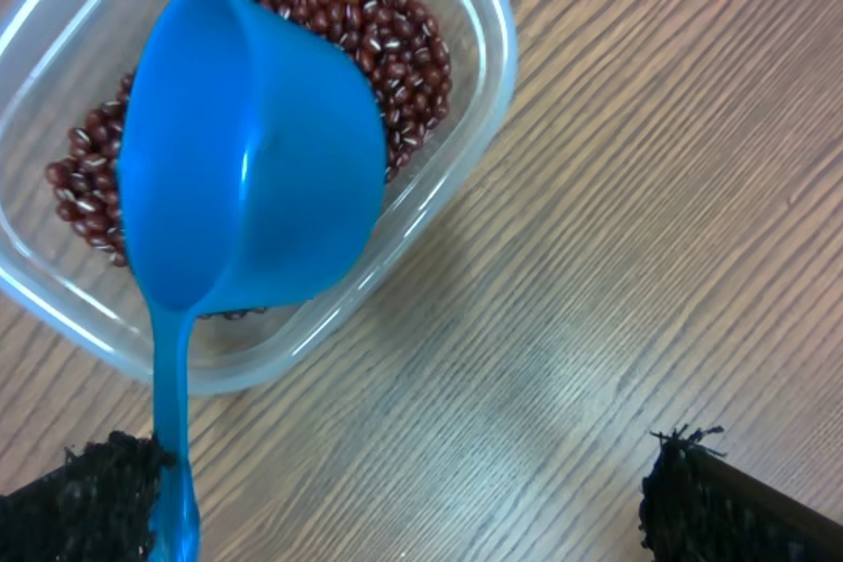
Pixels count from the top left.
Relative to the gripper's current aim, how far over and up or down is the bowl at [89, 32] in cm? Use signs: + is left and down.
(12.5, -7.7)
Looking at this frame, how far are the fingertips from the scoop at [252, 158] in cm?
7.3
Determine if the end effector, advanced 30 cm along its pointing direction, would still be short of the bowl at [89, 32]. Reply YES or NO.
NO
